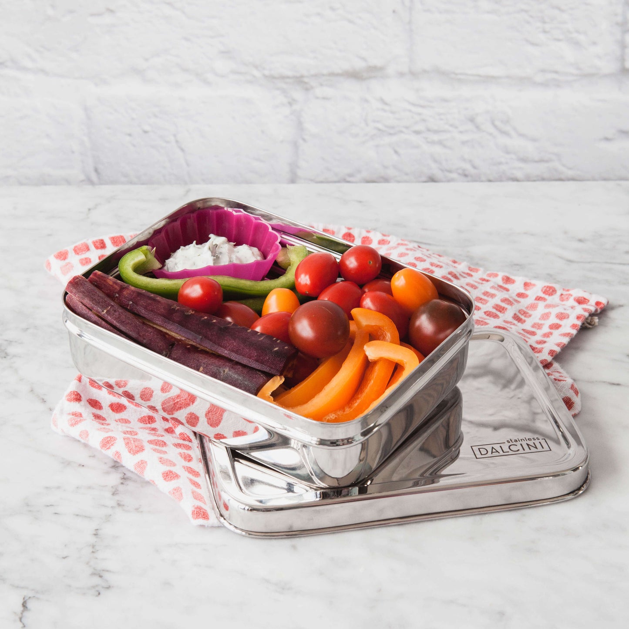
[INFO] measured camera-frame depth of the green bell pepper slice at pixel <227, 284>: 62.0cm
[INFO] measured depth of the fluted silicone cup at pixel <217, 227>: 68.0cm
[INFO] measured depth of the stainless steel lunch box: 50.1cm
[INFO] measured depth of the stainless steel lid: 54.3cm
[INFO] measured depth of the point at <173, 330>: 55.9cm
